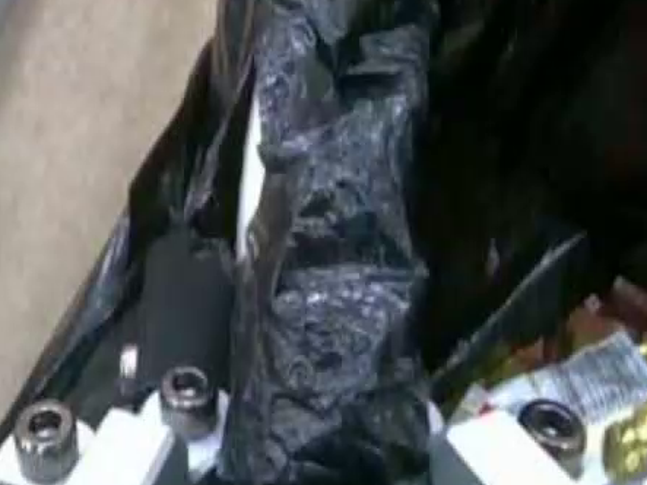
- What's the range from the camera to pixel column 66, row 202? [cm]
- ~50.5 centimeters
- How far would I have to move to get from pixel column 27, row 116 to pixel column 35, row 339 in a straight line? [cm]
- ~15.1 centimeters
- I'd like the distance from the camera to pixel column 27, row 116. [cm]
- ~53.6 centimeters
